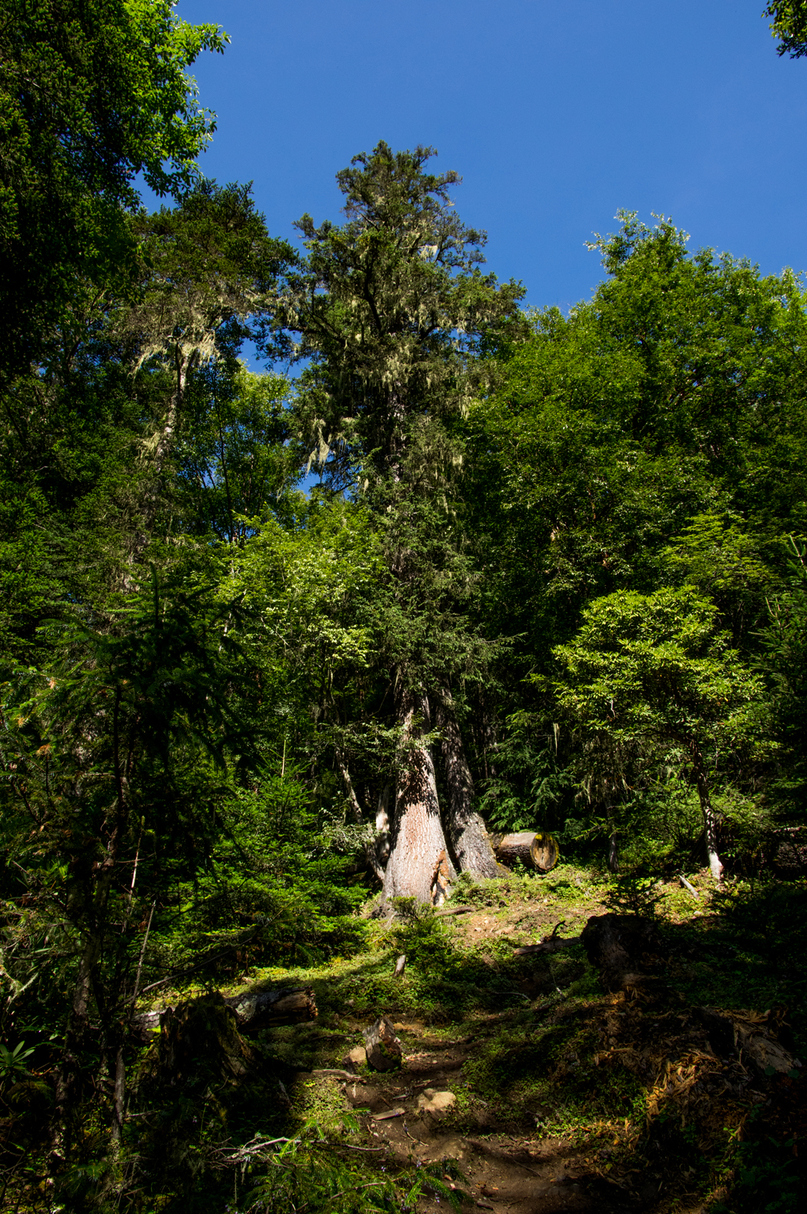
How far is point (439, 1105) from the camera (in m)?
4.125
